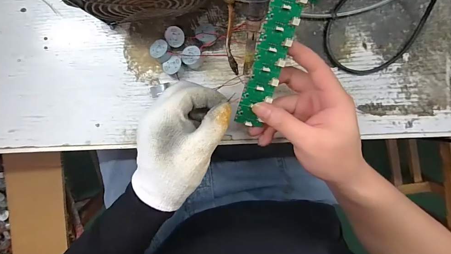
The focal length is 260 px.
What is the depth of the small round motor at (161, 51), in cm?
31.1
